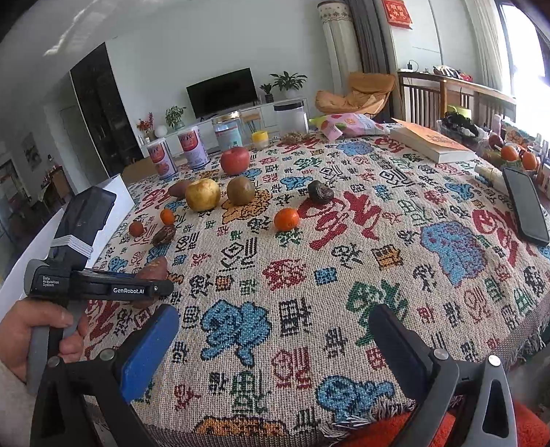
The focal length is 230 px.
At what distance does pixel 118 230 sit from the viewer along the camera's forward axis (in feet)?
1.41

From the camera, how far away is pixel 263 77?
2.44m

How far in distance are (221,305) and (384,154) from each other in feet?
1.38

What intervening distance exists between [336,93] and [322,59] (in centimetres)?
53.1

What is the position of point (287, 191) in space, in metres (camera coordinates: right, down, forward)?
(0.021, -0.054, 0.380)

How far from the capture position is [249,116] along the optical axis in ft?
8.19

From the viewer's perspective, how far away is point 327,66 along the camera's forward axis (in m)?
2.36

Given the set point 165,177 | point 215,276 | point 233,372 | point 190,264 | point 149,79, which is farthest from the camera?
point 149,79

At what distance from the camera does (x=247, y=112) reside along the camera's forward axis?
258.0 cm

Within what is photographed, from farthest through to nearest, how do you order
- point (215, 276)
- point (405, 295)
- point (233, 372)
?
1. point (215, 276)
2. point (405, 295)
3. point (233, 372)

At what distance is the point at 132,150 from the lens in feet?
8.84

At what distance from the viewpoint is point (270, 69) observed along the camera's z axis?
7.824ft

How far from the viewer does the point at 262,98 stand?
8.550 ft

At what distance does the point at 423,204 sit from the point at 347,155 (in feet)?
0.72

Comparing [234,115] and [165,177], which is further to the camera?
[165,177]

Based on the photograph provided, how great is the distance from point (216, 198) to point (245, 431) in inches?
13.39

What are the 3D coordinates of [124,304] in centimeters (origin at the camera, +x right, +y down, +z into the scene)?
(-20.6, 10.7, 24.3)

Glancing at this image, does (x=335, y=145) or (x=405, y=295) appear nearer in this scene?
(x=405, y=295)

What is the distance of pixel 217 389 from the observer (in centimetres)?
14.5

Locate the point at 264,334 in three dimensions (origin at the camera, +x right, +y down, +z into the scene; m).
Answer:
(-0.009, 0.099, 0.183)

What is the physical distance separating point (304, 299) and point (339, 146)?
16.62 inches

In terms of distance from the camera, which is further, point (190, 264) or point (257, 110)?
point (257, 110)

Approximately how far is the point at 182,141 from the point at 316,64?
2680mm
